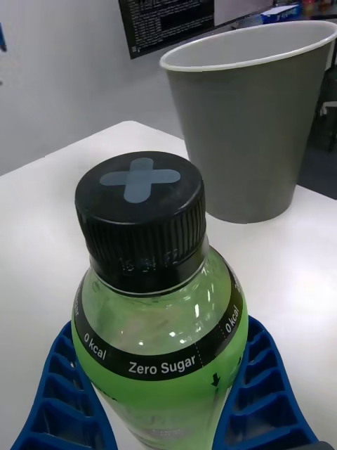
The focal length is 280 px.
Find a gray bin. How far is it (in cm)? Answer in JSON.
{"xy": [248, 114], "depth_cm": 30.4}
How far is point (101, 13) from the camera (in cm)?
143.7
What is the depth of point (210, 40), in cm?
41.3
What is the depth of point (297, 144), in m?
0.350
